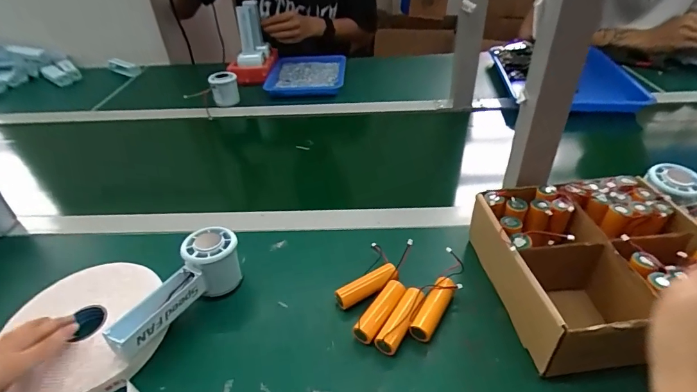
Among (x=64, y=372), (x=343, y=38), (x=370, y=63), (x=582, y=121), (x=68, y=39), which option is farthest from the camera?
(x=68, y=39)

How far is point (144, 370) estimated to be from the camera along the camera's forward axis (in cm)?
37.4

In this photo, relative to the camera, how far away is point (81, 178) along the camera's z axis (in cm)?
120.1

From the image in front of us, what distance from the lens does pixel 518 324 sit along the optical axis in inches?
15.14

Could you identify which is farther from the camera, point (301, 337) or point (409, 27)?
point (409, 27)

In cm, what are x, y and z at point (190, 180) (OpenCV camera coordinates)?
(-45.9, -4.6, 114.3)

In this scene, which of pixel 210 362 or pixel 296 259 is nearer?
pixel 210 362

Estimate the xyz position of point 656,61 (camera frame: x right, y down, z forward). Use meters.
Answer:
(0.714, -0.312, 0.912)

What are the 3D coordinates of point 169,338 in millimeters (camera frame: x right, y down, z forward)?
(-181, 144, 398)

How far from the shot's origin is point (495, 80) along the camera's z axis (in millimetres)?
963

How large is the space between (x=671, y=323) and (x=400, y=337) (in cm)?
21.1

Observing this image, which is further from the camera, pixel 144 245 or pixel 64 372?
pixel 144 245

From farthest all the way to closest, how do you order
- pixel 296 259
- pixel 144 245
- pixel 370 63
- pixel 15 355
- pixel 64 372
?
pixel 370 63, pixel 144 245, pixel 296 259, pixel 64 372, pixel 15 355

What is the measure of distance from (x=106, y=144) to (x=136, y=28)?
1.124 feet

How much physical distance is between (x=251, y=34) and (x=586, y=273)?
901 mm

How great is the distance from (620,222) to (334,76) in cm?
67.4

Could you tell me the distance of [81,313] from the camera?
1.344ft

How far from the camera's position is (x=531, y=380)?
356 millimetres

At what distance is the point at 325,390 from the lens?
0.357 m

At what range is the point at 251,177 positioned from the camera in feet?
3.933

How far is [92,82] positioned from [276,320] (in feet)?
3.020

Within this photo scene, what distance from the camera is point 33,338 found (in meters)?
0.350

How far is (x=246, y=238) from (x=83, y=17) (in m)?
1.095
